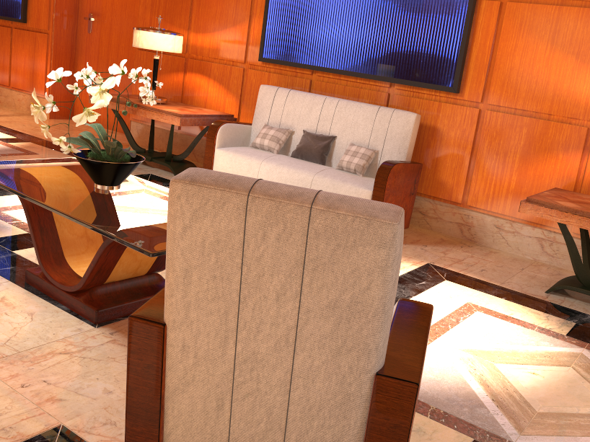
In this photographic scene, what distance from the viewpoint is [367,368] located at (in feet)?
4.87

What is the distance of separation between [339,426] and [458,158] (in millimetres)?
3733

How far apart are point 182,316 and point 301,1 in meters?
4.55

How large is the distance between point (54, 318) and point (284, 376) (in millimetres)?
1625

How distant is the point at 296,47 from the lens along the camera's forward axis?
5673 millimetres

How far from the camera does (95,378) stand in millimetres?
2402

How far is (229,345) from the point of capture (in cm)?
157

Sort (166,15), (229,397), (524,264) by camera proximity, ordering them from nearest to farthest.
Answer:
(229,397)
(524,264)
(166,15)

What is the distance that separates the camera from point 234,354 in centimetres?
157

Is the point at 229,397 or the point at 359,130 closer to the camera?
the point at 229,397

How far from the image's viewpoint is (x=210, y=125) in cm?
578

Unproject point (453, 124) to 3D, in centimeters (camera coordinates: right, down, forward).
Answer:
(124, -76, 495)

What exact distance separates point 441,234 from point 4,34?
6.49 meters

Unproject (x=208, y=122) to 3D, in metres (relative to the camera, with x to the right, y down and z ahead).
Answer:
(-0.78, -0.89, 5.75)

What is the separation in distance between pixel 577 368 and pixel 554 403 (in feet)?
1.45

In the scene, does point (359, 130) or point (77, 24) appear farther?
point (77, 24)

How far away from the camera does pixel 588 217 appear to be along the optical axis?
364 centimetres

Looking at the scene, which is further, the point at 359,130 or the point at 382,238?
the point at 359,130

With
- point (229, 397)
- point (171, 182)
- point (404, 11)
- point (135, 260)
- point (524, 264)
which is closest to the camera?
point (171, 182)

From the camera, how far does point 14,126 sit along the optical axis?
729 centimetres

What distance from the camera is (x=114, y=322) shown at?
9.39ft

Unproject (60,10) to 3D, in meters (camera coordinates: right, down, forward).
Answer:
(-2.88, -2.59, 7.86)

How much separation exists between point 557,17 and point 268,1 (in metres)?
2.57
